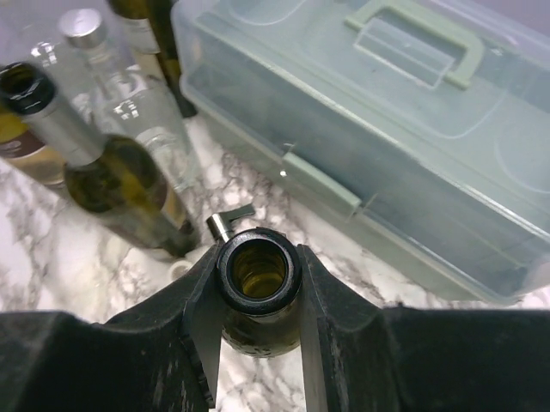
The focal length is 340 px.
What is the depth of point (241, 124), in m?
0.373
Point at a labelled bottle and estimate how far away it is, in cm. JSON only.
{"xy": [21, 149], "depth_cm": 32.0}
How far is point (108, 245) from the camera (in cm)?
44.3
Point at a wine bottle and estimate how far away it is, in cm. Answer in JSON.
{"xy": [259, 269], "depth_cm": 13.3}
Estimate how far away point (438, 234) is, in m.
0.311
